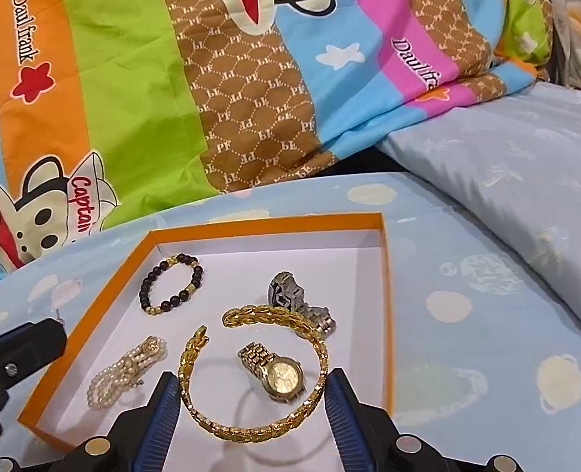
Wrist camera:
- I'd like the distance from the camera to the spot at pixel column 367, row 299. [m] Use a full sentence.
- The depth of the spot at pixel column 367, row 299 is 0.221 m.
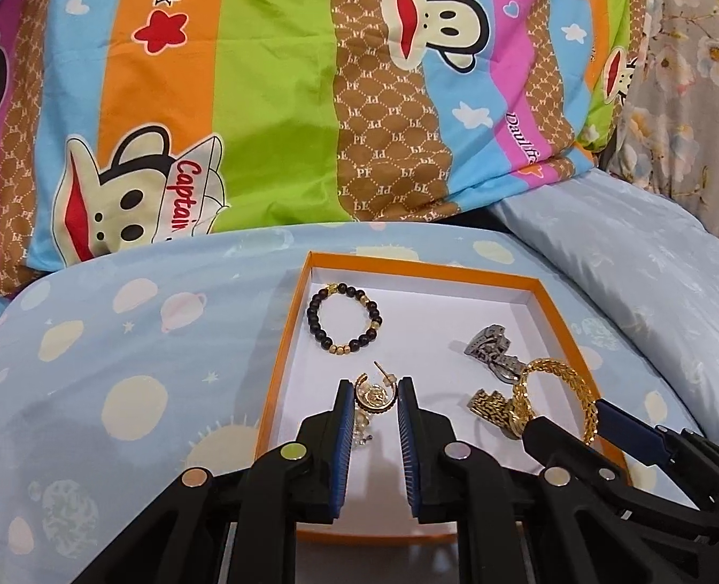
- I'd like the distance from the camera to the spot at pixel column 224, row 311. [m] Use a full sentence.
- The depth of the spot at pixel column 224, row 311 is 0.238 m.
